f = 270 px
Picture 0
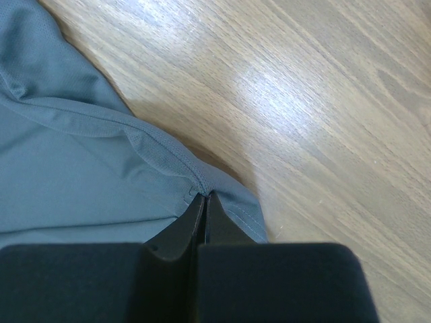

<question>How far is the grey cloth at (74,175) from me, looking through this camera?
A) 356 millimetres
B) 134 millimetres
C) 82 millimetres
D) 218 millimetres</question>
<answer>D)</answer>
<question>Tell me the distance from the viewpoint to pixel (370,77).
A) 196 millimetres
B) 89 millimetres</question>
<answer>A)</answer>
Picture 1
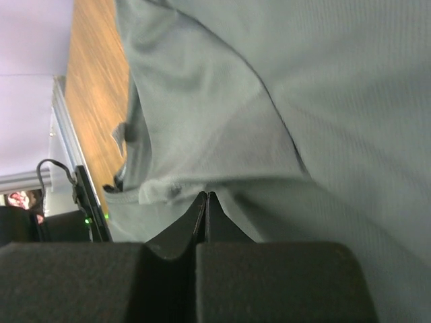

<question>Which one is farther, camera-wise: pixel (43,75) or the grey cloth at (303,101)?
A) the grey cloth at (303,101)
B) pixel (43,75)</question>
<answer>B)</answer>
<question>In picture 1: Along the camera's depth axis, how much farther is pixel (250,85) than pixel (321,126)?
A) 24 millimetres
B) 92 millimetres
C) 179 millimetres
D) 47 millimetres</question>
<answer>A)</answer>
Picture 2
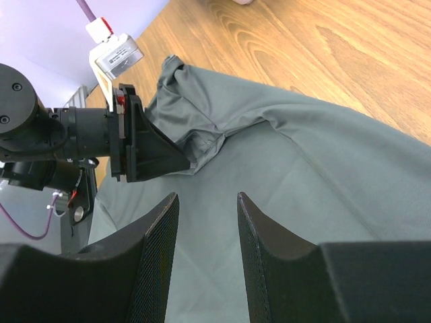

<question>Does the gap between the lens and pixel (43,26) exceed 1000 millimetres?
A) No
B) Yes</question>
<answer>A)</answer>
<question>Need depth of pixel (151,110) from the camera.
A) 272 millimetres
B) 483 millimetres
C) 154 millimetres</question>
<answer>B)</answer>
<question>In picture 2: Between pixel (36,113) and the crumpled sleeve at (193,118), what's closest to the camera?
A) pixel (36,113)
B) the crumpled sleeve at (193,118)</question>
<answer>A)</answer>
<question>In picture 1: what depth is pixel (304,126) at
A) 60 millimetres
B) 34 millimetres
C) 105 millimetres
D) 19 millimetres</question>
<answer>C)</answer>
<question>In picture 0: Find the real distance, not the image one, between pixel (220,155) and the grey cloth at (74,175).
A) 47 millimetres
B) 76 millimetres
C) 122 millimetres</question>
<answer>C)</answer>
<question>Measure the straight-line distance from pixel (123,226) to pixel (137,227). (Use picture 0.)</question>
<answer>12 millimetres</answer>
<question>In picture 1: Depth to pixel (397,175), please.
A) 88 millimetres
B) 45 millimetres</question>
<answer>A)</answer>
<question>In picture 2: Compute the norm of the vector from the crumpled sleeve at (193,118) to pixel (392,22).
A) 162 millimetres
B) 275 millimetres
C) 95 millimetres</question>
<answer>B)</answer>
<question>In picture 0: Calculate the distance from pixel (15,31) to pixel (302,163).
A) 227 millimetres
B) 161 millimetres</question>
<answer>A)</answer>
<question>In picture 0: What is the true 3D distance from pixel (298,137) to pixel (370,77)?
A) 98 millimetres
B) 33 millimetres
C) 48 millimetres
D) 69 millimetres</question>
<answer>D)</answer>
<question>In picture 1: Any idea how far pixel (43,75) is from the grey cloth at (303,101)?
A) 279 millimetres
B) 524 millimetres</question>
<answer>B)</answer>
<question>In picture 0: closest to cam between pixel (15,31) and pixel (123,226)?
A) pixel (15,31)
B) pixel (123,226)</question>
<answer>A)</answer>
